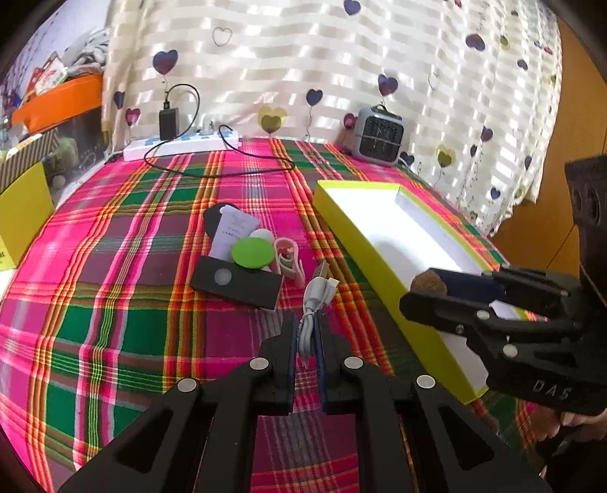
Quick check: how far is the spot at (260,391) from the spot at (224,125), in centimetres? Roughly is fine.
53
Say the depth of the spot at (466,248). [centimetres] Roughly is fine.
24
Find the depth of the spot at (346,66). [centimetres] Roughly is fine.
40
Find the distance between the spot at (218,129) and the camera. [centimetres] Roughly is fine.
41
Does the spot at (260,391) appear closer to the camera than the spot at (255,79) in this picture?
yes
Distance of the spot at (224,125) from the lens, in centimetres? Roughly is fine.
44
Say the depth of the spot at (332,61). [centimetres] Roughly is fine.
39
